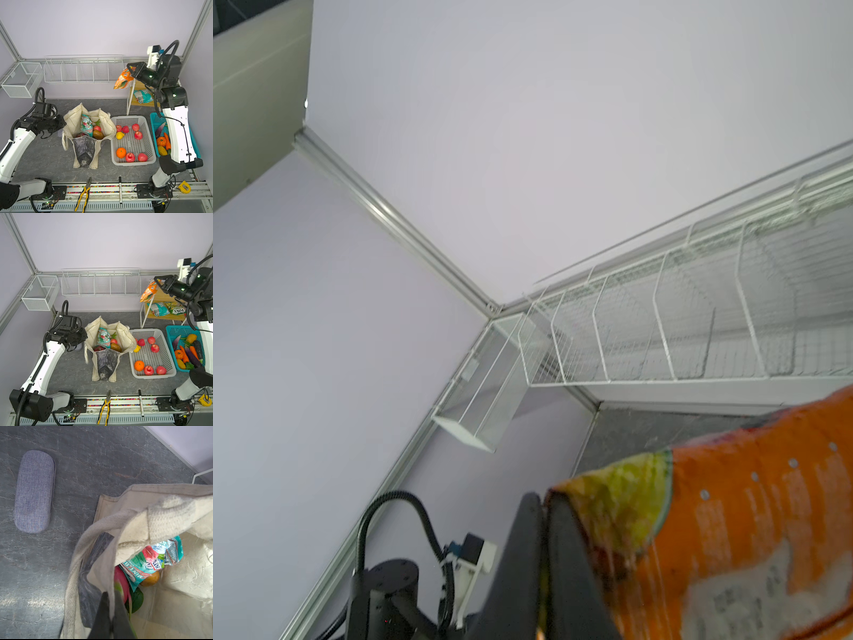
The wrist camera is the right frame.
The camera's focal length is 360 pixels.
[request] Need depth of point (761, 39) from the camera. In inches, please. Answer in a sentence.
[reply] Point (761, 39) has a depth from the camera of 11.9 in.
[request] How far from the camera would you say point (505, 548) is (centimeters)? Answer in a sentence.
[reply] In this image, the depth of point (505, 548) is roughly 7.4 cm.
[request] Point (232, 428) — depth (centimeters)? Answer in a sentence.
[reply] In this image, the depth of point (232, 428) is roughly 64.6 cm.
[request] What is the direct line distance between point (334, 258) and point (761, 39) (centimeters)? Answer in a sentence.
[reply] Point (334, 258) and point (761, 39) are 78.3 cm apart.
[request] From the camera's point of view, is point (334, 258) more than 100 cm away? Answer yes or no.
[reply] no
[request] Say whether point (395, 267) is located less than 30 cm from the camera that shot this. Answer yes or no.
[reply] no
